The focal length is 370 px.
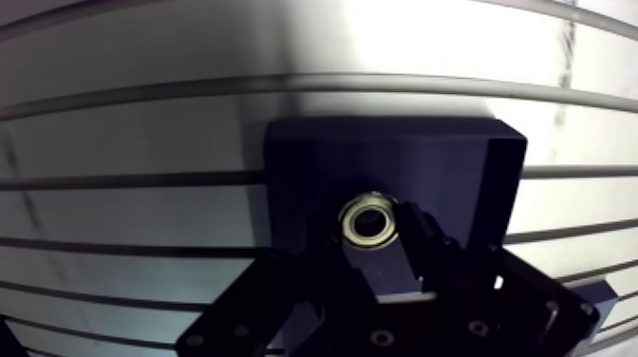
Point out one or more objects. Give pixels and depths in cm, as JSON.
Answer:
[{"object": "bearing", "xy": [370, 218], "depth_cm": 18.2}]

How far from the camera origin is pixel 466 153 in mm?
181

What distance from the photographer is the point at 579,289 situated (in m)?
0.241

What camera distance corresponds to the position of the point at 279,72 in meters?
0.166

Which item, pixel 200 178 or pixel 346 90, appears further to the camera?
pixel 200 178

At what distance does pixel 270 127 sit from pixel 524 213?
0.170 meters

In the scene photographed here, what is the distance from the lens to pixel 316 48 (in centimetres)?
16.1

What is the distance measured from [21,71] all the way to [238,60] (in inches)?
5.30

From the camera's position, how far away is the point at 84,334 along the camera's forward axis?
261 millimetres

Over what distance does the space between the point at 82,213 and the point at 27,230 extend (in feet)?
0.206

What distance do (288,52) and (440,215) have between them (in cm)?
12.2

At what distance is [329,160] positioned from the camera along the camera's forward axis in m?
0.183

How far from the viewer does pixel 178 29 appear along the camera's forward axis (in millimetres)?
155

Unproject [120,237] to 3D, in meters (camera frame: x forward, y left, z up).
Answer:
(0.209, 0.118, -0.035)

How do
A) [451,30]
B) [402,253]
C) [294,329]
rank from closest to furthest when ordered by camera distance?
[451,30] → [402,253] → [294,329]

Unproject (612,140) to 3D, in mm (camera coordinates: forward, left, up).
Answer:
(182, -210, 29)

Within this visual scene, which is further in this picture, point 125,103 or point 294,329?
point 294,329

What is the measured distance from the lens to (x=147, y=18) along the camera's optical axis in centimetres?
15.2
